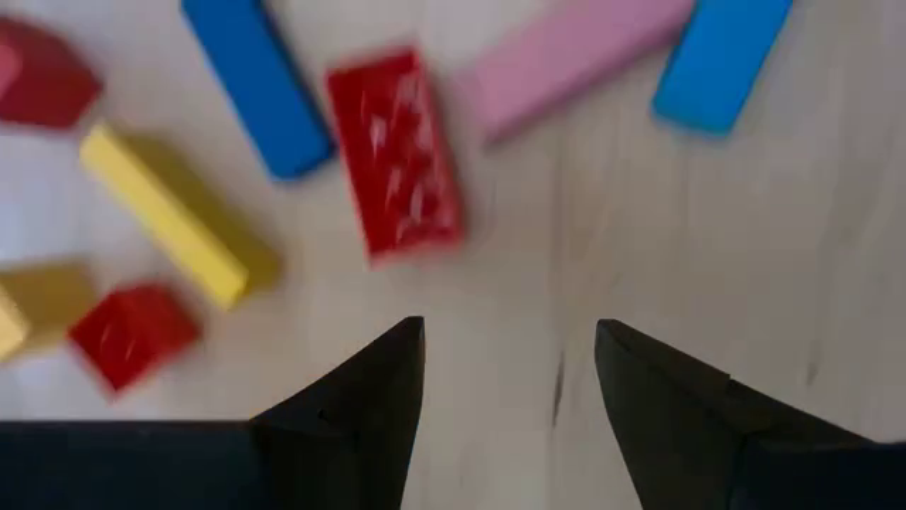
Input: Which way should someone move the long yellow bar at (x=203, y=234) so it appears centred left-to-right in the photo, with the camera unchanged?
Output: right
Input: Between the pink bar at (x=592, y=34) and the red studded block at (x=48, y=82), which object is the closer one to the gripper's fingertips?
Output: pink bar
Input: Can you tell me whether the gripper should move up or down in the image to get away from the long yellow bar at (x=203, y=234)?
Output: down
